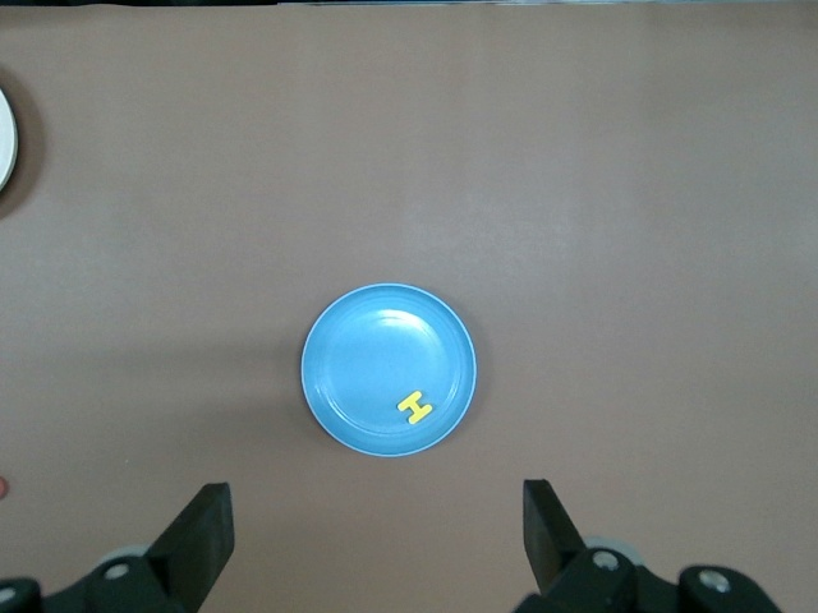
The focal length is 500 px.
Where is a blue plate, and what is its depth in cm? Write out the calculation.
Location: (371, 345)
Edge pixels: (300, 370), (477, 370)
Size in the image = 477 - 300 = 177 px
Physical size ≈ 19.9 cm
Distance from the camera = focal length * physical size / size in the image = 500 * 19.9 / 177 = 56.2 cm
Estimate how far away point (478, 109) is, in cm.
57.3
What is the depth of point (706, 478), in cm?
59.3
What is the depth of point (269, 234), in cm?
57.4
